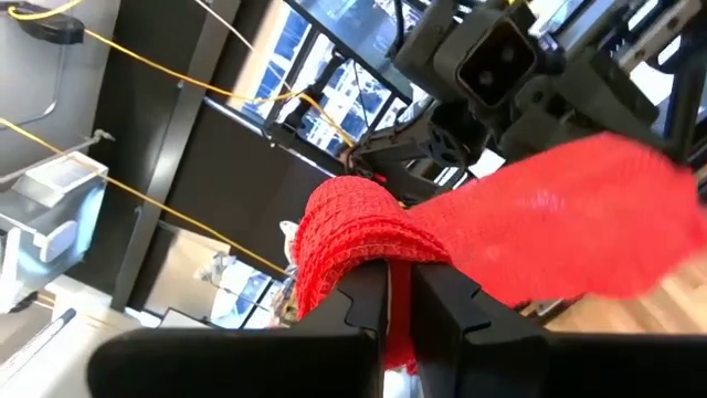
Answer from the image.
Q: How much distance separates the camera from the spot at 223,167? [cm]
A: Roughly 354.9 centimetres from the viewpoint.
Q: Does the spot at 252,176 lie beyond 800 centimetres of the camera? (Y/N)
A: N
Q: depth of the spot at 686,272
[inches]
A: It's roughly 17.4 inches from the lens.
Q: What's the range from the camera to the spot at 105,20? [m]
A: The depth is 3.002 metres.
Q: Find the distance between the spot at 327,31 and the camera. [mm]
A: Depth: 790 millimetres.
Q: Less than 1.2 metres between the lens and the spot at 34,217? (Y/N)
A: N
